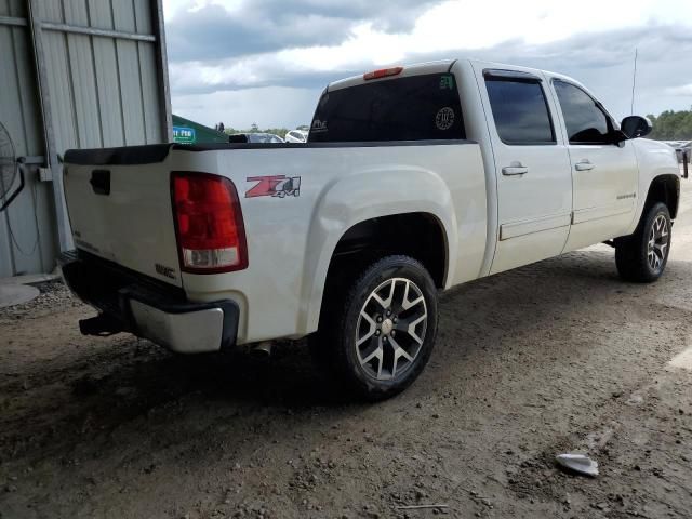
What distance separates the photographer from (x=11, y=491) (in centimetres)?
246

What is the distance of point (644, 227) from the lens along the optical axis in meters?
5.39

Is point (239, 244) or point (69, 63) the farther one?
point (69, 63)

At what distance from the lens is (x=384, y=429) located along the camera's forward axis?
2.95 m

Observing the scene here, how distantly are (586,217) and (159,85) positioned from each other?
570cm

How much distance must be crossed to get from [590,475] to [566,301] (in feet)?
9.45

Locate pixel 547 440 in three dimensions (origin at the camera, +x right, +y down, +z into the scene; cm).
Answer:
(101, 90, 282)

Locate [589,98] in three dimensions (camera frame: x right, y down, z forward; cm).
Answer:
(211, -139, 489)

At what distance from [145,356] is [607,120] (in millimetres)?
4304

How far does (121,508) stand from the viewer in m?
2.35

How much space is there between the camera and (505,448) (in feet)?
9.05

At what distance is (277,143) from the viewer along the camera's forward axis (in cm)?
262

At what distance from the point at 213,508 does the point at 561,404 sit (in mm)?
1969

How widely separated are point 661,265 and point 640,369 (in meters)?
2.57

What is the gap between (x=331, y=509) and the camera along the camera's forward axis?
2.33 metres

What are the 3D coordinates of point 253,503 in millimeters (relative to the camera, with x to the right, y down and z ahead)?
(-388, 1022, 2371)

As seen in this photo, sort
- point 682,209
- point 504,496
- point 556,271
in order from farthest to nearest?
1. point 682,209
2. point 556,271
3. point 504,496

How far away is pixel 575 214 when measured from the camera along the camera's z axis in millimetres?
4395

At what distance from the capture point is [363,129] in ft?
14.1

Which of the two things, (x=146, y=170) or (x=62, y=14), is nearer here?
(x=146, y=170)

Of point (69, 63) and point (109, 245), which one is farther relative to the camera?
point (69, 63)

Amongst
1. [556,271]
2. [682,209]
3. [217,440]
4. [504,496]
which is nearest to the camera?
[504,496]

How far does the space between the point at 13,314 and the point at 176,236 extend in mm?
3626
